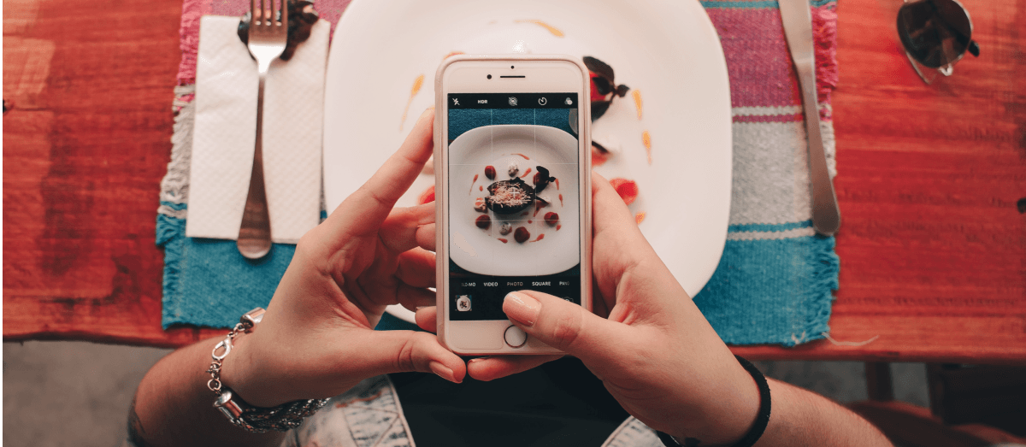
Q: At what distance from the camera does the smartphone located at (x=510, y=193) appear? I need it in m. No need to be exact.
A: 0.28 m
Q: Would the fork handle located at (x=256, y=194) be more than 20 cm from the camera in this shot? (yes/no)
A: yes
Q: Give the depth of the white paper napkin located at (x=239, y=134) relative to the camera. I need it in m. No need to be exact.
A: 0.38 m
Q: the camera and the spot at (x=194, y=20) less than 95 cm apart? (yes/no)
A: yes
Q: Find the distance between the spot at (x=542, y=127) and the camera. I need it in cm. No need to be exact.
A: 28 cm
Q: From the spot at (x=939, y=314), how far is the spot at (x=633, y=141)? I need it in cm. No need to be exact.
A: 24 cm
